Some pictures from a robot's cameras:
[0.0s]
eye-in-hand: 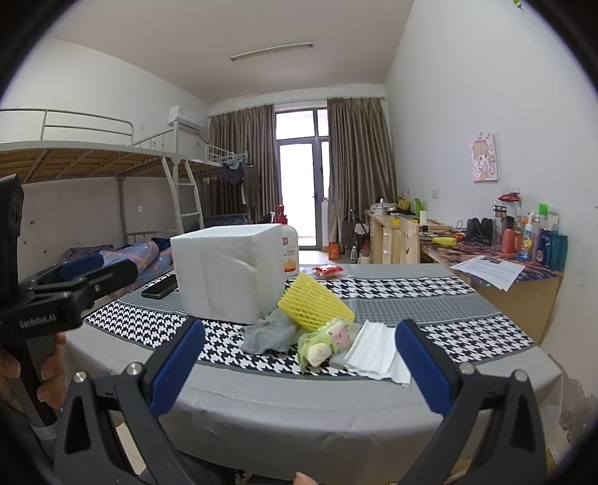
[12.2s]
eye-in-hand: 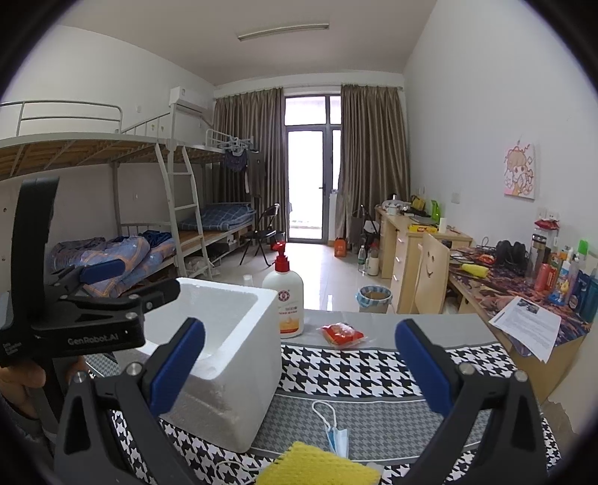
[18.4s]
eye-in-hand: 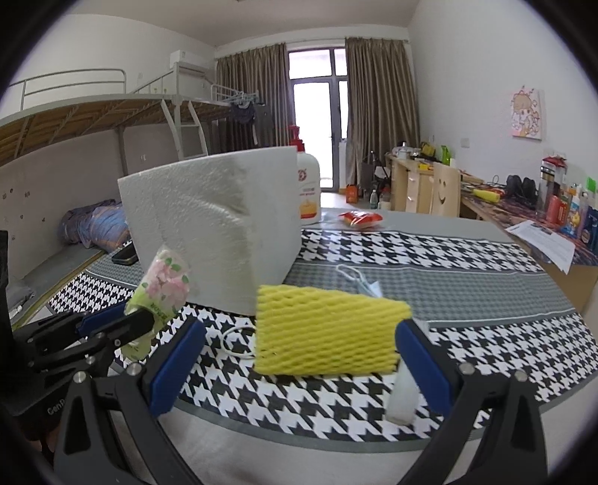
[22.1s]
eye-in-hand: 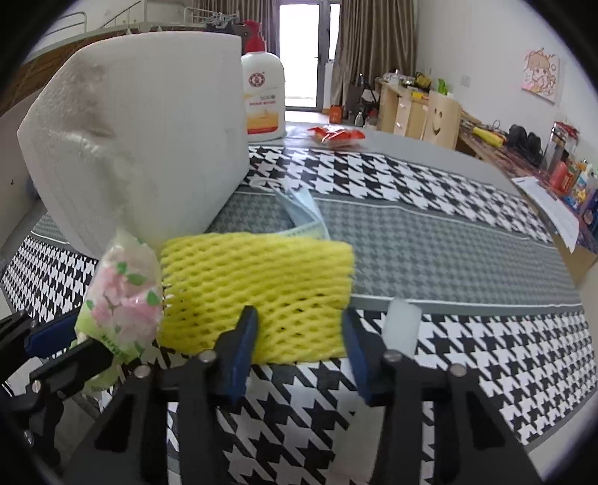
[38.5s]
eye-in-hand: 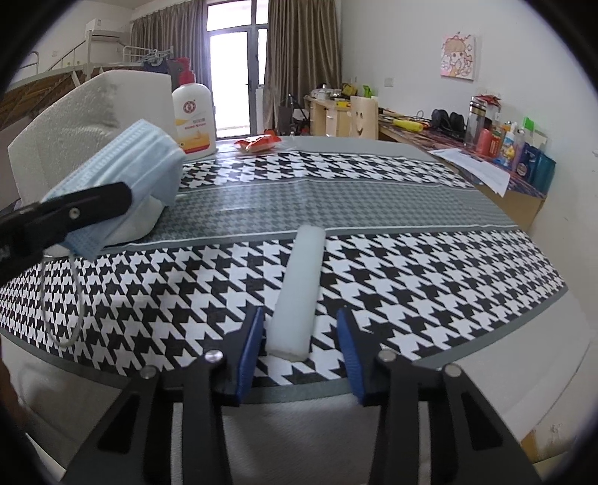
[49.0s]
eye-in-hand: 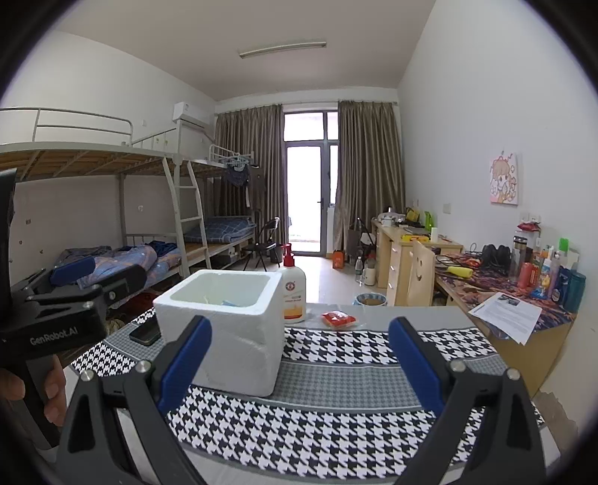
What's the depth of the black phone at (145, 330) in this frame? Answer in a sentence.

It's about 44.5 centimeters away.

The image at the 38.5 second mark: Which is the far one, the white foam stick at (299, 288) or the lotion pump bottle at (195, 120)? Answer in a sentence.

The lotion pump bottle is farther.

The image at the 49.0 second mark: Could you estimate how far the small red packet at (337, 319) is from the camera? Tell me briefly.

Close to 52.3 centimeters.

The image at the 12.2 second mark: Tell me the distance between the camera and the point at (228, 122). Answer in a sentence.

The point at (228, 122) sits about 347.7 centimeters away.

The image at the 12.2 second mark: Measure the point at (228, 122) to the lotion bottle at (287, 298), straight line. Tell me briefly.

Roughly 412.6 centimeters.

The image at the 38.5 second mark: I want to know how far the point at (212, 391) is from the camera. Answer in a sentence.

It's roughly 6.0 centimeters from the lens.

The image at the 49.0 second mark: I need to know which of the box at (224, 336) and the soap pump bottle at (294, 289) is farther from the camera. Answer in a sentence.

My answer is the soap pump bottle.

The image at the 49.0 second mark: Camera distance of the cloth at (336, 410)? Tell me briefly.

About 28.7 centimeters from the camera.

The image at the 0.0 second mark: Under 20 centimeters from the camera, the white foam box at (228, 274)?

no

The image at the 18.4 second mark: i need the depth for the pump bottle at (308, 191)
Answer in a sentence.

It's about 42.8 centimeters away.

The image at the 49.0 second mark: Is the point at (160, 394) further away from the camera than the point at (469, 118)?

no

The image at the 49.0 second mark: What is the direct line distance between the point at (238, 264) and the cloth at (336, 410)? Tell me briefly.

Close to 330.8 centimeters.

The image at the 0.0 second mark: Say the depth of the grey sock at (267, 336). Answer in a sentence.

The camera is 32.3 centimeters from the grey sock at (267, 336).

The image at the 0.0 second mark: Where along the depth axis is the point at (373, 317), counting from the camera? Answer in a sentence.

The depth is 40.1 centimeters.

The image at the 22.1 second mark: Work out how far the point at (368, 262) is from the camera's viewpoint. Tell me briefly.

Maybe 16.5 centimeters.

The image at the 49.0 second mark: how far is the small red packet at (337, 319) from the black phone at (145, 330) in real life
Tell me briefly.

Roughly 47.5 centimeters.

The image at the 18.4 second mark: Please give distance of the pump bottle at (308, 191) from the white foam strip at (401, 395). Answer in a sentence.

My estimate is 37.6 centimeters.

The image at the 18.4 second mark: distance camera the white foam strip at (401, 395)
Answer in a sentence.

It's about 13.3 centimeters away.

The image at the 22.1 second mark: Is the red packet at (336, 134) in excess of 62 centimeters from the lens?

no

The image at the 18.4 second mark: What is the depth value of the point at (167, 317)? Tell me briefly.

Roughly 14.6 centimeters from the viewpoint.

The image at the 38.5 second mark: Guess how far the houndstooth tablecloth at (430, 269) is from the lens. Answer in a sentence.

The depth is 16.3 centimeters.

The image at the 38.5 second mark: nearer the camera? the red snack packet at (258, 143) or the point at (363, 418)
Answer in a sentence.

The closer one is the point at (363, 418).

